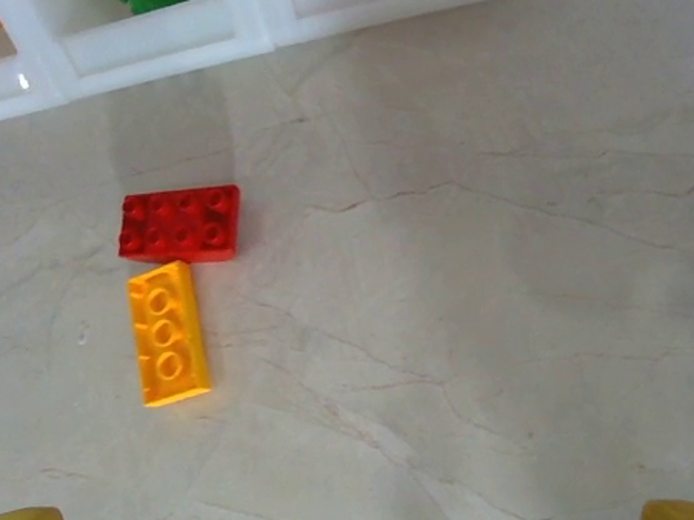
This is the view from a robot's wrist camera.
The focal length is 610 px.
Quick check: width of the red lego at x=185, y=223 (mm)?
Maybe 32 mm.

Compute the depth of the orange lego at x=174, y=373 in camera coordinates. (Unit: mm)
It's roughly 283 mm from the lens.

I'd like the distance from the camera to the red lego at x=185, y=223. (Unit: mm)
Estimated at 283 mm.

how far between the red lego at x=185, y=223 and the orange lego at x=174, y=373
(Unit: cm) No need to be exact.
They're about 7 cm apart.

